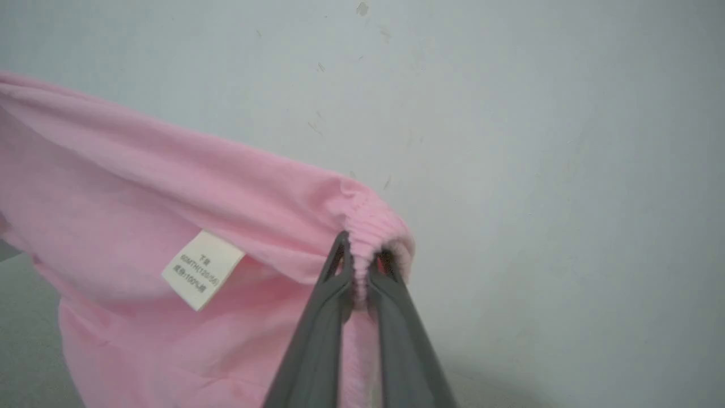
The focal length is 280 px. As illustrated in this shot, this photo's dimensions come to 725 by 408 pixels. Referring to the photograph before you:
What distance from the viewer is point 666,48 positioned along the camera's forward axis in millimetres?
292

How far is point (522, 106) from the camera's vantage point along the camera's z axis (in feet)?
1.186

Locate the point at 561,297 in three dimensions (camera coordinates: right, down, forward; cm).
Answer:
(32.7, 15.1, 44.4)

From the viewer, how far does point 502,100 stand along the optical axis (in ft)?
1.204

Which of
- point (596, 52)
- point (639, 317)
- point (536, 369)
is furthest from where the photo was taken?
point (536, 369)

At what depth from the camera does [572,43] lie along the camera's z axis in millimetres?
322

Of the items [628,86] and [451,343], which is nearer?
[628,86]

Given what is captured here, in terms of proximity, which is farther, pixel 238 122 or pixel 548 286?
pixel 238 122

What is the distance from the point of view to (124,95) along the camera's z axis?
0.605 meters

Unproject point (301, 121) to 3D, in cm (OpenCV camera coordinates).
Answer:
(-10.1, -14.3, 48.3)

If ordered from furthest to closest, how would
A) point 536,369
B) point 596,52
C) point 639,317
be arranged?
point 536,369 > point 639,317 > point 596,52

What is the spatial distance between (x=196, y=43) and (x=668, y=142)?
0.729 meters

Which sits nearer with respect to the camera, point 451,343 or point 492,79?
point 492,79

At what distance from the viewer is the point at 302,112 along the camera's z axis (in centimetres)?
47.5

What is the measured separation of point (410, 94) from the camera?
1.324ft

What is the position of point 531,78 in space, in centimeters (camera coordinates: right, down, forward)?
(21.6, -15.9, 34.6)

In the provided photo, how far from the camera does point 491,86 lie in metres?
0.365

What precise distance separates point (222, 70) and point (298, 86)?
0.160 m

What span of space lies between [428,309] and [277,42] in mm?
543

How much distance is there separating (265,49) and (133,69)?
1.117ft

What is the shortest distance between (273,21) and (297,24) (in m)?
0.045

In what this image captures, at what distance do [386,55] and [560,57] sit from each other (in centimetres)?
21.9

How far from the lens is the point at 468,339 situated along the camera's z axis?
535 millimetres
